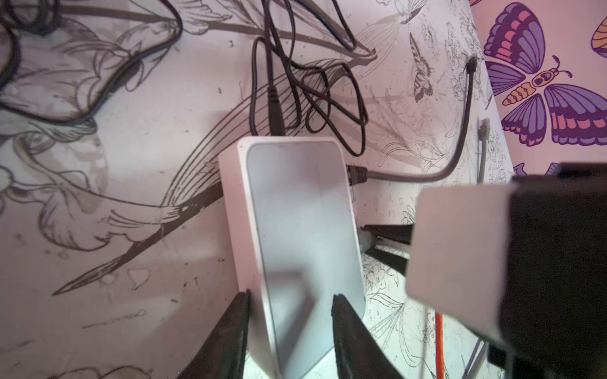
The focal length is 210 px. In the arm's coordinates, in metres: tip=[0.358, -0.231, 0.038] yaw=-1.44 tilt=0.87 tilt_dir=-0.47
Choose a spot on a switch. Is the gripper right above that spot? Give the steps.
Switch: at (302, 223)
Spot straight below the gripper: (289, 308)
Error right in the picture ~ 0.006 m
Error up in the picture ~ 0.035 m
Picture right, in the arm's axes = (cos(yaw), sin(yaw)) = (cos(-1.44), sin(-1.44)) = (0.130, -0.991)
Picture up, in the arm's axes = (-sin(yaw), cos(yaw)) = (0.991, 0.130)
Move = error right * picture right + error up * picture up = 0.006 * (0.130, -0.991) + 0.035 * (0.991, 0.130) = (0.035, -0.001) m
New position = tip + move = (0.358, -0.231) + (0.035, -0.001) = (0.393, -0.232) m
Distance to move = sqrt(0.035**2 + (-0.001)**2) = 0.035 m
Lined up (within 0.02 m)? 0.035 >= 0.02, so no
